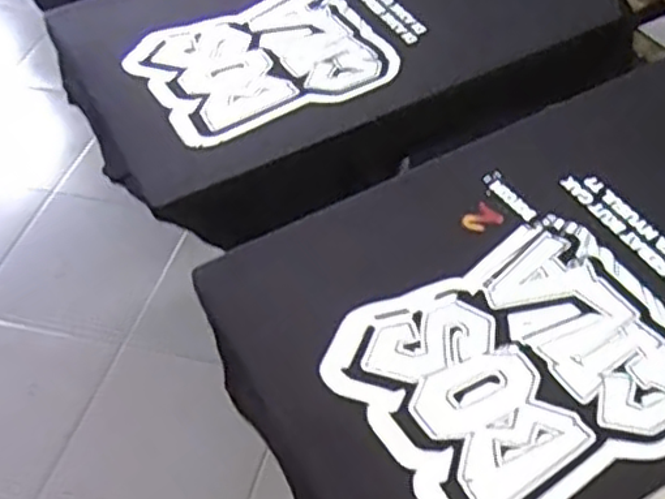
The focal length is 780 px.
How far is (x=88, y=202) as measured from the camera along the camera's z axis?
2.118m

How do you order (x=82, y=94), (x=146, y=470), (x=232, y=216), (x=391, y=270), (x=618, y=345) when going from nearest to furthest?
(x=618, y=345) < (x=391, y=270) < (x=232, y=216) < (x=82, y=94) < (x=146, y=470)

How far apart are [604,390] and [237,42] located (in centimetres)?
58.0

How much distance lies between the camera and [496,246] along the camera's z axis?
69.3 centimetres

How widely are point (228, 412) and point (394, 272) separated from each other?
0.981 m

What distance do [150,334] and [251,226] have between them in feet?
3.223

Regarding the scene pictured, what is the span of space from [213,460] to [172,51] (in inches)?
35.06

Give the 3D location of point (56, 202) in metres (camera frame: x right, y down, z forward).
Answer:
(-0.708, -0.122, 2.076)

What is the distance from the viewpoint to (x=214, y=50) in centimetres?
91.3

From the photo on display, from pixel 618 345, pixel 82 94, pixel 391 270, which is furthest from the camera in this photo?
pixel 82 94

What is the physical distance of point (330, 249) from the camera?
69.4cm

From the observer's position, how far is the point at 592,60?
0.912 metres

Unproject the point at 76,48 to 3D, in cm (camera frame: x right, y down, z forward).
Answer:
(-29.6, -23.4, 92.9)

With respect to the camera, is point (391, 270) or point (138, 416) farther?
point (138, 416)

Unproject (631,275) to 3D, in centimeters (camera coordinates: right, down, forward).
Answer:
(26.1, 2.3, 65.7)

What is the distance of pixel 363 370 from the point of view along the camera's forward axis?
2.052ft

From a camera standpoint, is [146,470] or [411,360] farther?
[146,470]

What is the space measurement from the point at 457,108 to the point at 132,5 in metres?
0.426

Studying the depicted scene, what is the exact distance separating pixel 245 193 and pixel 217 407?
86.9 centimetres

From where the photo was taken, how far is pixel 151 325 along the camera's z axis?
5.749 feet

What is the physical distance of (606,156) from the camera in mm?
746

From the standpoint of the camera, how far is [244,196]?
2.629ft

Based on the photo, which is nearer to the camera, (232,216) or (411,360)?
(411,360)
